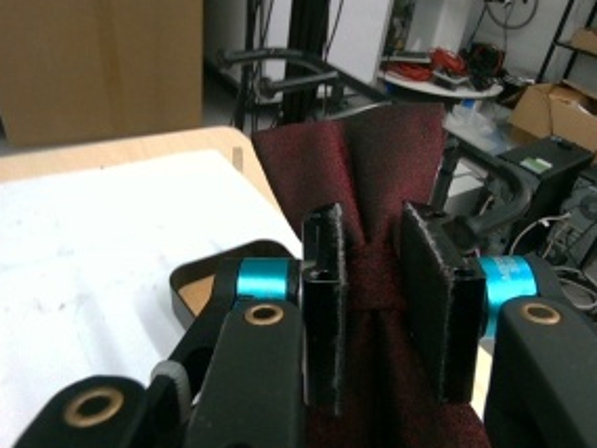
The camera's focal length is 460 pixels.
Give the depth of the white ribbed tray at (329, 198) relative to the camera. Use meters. not in the image
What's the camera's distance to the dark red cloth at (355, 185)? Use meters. approx. 0.13 metres
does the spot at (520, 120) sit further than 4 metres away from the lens no
